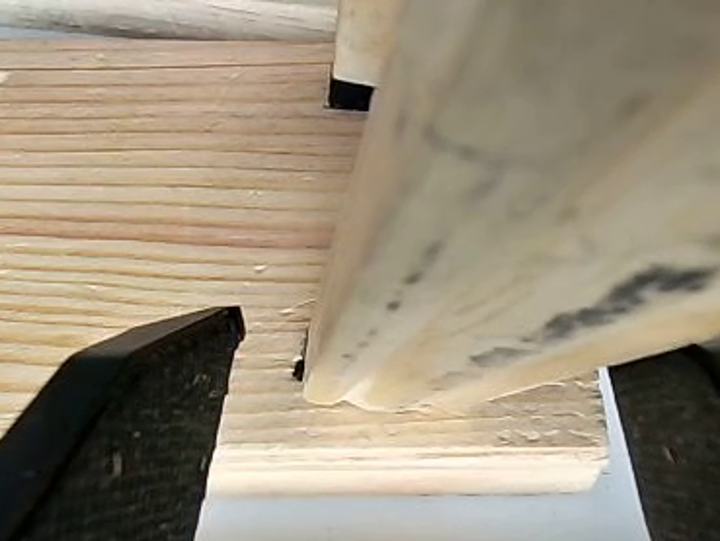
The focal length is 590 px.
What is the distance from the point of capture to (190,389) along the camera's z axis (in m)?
0.083

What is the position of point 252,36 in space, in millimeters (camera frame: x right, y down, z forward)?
(-38, -84, 216)

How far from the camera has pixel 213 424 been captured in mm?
90

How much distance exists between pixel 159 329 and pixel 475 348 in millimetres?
45

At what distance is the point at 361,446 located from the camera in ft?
0.400

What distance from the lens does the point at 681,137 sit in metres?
0.043

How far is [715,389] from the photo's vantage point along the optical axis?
62mm

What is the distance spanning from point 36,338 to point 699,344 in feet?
0.438

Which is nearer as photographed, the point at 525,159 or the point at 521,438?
the point at 525,159

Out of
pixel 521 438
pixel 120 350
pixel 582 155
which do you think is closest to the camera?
pixel 582 155

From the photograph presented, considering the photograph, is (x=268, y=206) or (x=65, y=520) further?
(x=268, y=206)

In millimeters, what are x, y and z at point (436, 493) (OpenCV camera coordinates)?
(18, 52, 137)

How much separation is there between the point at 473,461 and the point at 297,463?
3.7 cm

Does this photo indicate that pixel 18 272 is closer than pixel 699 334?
No

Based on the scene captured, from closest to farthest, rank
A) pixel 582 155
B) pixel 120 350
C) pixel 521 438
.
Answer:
1. pixel 582 155
2. pixel 120 350
3. pixel 521 438

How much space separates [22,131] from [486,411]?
0.149 m

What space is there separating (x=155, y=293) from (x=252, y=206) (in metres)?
0.033

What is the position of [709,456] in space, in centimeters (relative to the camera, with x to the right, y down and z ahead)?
(3.9, 2.1, 6.3)

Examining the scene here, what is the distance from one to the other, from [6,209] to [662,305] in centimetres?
15.8

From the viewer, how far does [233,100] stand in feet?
0.586

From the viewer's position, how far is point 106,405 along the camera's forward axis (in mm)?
65

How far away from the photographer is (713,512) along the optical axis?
2.47 inches

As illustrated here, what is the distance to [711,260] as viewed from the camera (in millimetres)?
51
